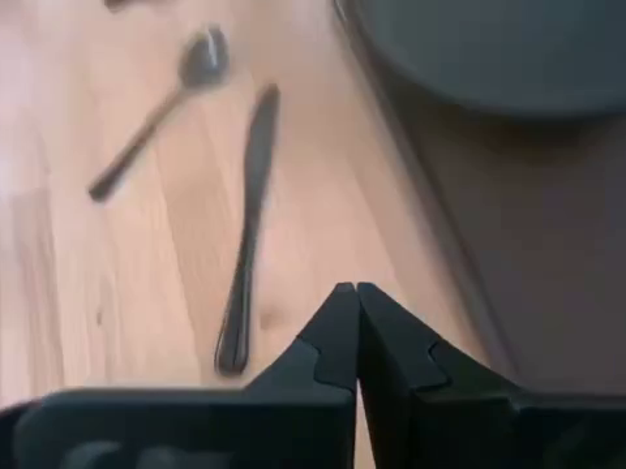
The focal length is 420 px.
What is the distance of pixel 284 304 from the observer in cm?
28.2

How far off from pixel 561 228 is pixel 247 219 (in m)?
0.21

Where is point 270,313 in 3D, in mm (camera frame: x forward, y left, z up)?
(281, 28, -52)

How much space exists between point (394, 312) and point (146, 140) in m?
0.32

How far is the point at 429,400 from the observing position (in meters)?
0.06

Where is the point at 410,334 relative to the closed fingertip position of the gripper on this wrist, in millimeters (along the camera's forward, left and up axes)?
(-34, -7, 0)

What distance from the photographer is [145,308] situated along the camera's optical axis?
296 mm

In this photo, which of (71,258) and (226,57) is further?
(226,57)

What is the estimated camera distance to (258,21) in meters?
0.37

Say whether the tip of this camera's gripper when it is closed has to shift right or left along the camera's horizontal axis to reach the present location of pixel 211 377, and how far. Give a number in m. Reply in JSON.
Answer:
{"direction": "left", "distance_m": 0.076}

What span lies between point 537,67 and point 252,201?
0.24 metres

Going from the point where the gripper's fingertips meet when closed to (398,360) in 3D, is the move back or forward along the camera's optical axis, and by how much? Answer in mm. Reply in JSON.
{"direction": "back", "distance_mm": 43}

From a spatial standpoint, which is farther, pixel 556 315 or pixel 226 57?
pixel 226 57

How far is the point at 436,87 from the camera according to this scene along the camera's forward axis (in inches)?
12.09

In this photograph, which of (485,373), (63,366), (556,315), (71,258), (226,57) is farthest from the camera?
(226,57)

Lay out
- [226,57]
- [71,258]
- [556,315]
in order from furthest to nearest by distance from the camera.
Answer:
[226,57] > [71,258] > [556,315]

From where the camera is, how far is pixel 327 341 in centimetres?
7.1

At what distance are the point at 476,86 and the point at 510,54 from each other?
4.2cm

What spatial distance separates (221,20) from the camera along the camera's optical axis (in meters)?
0.38

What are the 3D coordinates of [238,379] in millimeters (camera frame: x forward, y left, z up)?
(269, 48, -93)

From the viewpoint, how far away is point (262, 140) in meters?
0.33

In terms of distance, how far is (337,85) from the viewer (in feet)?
1.10

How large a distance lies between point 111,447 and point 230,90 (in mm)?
348

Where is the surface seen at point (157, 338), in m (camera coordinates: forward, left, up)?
(0.287, 0.107, -0.071)

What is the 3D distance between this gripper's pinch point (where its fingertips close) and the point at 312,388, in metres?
0.05

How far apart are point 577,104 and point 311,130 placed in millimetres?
183

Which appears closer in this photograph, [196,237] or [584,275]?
[584,275]
